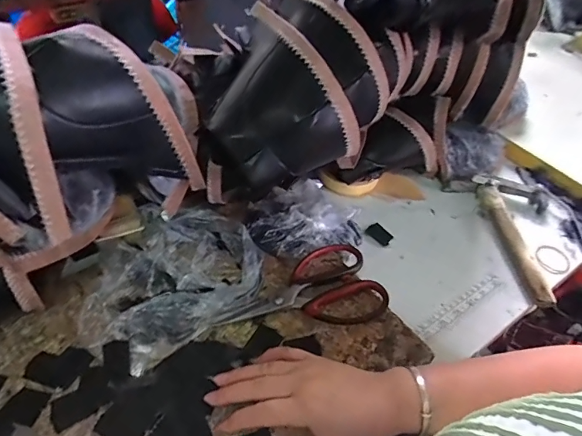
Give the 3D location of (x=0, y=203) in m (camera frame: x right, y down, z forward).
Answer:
(-0.204, -0.011, 0.298)

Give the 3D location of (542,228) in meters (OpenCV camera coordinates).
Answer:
(0.353, 0.015, 0.595)

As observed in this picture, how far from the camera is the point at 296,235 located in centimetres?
50.1

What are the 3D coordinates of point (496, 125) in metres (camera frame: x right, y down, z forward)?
(0.336, -0.151, 0.694)

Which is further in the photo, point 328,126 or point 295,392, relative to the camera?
point 328,126

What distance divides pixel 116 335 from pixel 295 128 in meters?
0.257

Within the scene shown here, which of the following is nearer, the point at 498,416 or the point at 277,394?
the point at 498,416

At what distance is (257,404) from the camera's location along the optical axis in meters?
0.356

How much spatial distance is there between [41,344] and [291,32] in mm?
390

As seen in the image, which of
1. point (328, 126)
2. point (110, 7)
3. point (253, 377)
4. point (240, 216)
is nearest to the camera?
point (253, 377)

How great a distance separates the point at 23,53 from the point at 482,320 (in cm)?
51.5

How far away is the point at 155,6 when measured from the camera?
1.776 metres

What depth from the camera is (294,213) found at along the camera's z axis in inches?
20.19

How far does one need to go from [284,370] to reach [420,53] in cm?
43.3

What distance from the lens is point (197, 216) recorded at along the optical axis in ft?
1.629

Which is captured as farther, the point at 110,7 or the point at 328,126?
the point at 110,7

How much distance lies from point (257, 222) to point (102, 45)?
244 millimetres

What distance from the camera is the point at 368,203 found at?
59.4 centimetres

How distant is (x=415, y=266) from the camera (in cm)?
53.8

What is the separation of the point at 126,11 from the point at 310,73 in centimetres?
137.8

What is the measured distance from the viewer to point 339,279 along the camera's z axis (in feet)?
1.558

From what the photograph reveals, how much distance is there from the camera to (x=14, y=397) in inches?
14.72

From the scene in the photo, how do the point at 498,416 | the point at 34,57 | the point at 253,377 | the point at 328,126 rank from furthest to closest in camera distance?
the point at 328,126, the point at 253,377, the point at 34,57, the point at 498,416
